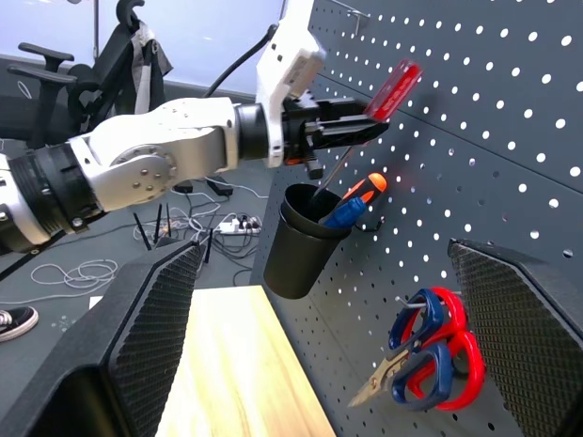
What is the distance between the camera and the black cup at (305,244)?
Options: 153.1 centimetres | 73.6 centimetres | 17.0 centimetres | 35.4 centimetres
35.4 centimetres
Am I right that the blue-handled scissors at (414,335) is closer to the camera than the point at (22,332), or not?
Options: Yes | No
Yes
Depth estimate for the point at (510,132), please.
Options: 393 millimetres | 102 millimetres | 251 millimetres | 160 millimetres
251 millimetres
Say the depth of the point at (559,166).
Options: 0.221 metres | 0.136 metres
0.221 metres
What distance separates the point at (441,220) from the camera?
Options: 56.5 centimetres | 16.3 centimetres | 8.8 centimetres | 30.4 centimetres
30.4 centimetres
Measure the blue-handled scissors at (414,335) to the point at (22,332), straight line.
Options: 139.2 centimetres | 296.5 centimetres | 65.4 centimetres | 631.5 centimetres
139.2 centimetres
